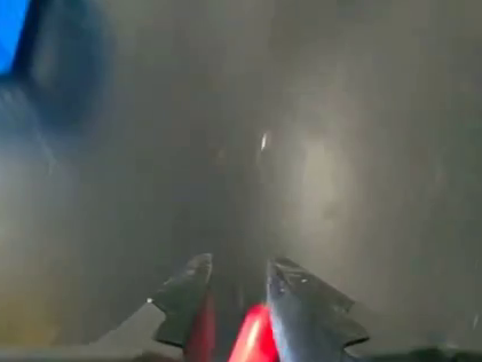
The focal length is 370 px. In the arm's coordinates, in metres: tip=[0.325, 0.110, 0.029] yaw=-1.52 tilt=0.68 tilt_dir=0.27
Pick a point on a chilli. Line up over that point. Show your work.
Chilli: pixel (242, 343)
Where the gripper would land: (253, 287)
Gap right in the image ≈ -0.004 m
Gap up in the image ≈ -0.020 m
Image right, in the arm's axes = (cos(yaw), sin(yaw)) = (cos(-1.52), sin(-1.52)) = (0.051, -0.999)
Image up, in the arm's axes = (-sin(yaw), cos(yaw)) = (0.999, 0.051)
Move = gap right * image right + gap up * image up = -0.004 * (0.051, -0.999) + (-0.020) * (0.999, 0.051) = (-0.020, 0.003) m
Target = tip + move = (0.325, 0.110) + (-0.020, 0.003) = (0.305, 0.113) m
Length of the move = sqrt((-0.020)^2 + 0.003^2) = 0.02022 m
Lined up already (within 0.02 m)? 0.02022 >= 0.02, so no
